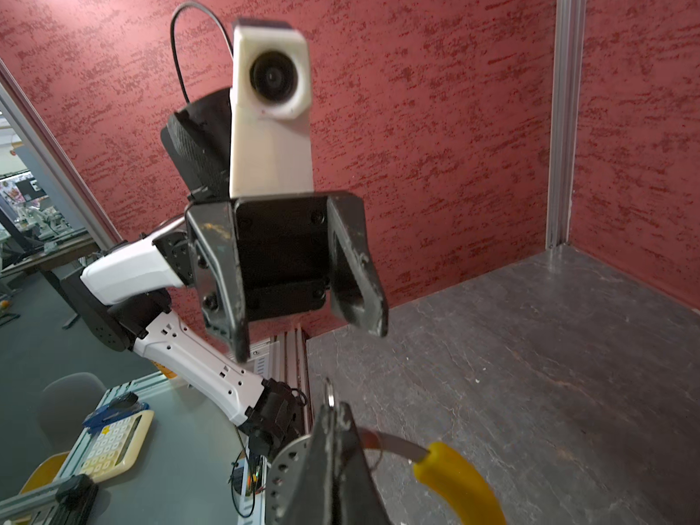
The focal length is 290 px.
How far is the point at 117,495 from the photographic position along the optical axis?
0.545 metres

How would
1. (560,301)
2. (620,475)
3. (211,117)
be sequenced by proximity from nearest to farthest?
1. (211,117)
2. (620,475)
3. (560,301)

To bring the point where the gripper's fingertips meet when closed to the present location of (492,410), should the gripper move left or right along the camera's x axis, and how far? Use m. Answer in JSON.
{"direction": "right", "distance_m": 0.242}

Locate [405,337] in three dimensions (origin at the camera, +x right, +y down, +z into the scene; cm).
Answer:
(12.4, 15.9, 68.5)

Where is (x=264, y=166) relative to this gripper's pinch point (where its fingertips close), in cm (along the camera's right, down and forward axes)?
(-4.1, -10.0, 7.1)

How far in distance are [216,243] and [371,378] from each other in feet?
1.806

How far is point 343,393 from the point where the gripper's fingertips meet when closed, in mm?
549

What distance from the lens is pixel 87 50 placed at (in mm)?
467

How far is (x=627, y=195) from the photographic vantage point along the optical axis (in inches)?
24.89

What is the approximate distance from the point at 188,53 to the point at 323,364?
25.18 inches

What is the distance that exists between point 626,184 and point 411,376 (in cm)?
56.1

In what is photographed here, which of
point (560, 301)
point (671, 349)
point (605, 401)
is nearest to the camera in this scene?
point (605, 401)

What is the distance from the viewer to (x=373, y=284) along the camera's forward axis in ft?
0.438

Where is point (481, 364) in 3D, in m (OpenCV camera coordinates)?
(0.246, 0.181, 0.585)

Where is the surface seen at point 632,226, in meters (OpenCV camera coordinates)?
(0.574, -0.070, 0.645)

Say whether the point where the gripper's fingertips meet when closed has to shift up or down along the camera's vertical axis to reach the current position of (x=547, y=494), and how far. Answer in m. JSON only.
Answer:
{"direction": "down", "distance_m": 0.235}

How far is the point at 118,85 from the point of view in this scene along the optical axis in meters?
0.497

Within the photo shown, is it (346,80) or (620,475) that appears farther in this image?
(346,80)

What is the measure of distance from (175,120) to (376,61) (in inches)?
18.88

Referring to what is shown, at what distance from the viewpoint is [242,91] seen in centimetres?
13.6

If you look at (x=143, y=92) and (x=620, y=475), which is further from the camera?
(x=143, y=92)

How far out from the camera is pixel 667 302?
23.35 inches

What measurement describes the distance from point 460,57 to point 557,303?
20.31 inches

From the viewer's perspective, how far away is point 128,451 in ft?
1.942

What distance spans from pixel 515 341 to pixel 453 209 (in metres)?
0.311

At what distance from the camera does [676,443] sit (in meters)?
0.424

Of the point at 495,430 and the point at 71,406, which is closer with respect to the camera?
the point at 495,430
